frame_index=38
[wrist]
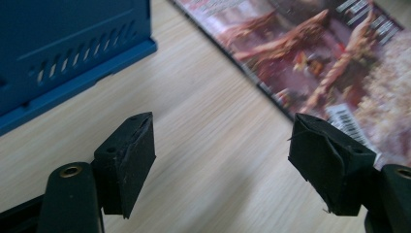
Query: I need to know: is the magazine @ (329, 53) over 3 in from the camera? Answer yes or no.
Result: yes
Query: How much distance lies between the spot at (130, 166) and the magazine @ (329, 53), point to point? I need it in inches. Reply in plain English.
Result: 7.2 in or so.
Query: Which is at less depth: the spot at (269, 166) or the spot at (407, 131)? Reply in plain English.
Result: The spot at (269, 166) is closer to the camera.
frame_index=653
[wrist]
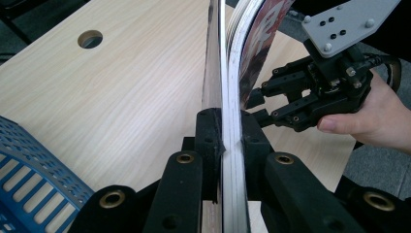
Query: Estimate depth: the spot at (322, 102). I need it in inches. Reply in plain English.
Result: About 8.3 in from the camera.
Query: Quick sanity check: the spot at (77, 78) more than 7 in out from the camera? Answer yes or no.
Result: yes
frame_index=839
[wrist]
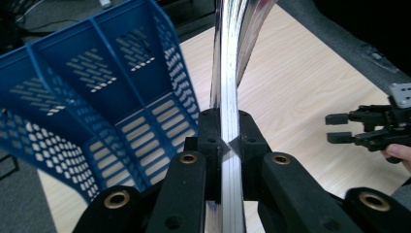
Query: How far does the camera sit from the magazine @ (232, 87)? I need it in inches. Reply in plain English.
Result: Its depth is about 3.6 in.
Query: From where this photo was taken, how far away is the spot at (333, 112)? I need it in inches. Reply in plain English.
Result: Looks like 20.2 in.
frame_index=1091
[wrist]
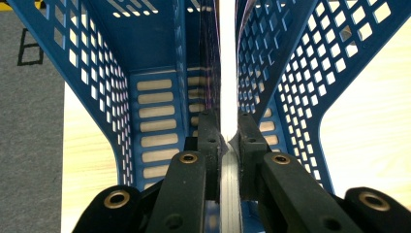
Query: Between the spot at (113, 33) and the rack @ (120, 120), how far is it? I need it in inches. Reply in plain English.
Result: They're about 4.3 in apart.
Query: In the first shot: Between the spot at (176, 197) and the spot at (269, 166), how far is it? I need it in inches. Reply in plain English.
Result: About 2.3 in apart.
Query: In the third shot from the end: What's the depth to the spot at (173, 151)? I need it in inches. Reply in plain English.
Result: The camera is 13.1 in from the spot at (173, 151).
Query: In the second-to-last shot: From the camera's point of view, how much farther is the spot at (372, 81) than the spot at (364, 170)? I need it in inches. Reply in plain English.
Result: My estimate is 30.8 in.
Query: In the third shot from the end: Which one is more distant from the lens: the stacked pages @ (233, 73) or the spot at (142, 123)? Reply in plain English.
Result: I think the spot at (142, 123).
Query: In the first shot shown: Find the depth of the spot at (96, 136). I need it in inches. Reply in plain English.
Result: 4.5 in or so.
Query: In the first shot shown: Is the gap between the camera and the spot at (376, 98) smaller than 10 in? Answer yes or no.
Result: yes
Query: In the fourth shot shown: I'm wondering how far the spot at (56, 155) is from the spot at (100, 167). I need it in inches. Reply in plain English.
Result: Just about 29.7 in.
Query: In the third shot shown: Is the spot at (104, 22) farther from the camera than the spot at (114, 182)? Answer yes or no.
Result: no
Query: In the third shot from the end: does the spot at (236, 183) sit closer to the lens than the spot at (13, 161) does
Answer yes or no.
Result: yes
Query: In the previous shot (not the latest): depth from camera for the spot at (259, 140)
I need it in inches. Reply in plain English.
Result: That's 3.2 in.
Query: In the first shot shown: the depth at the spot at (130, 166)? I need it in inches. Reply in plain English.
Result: 2.7 in or so.
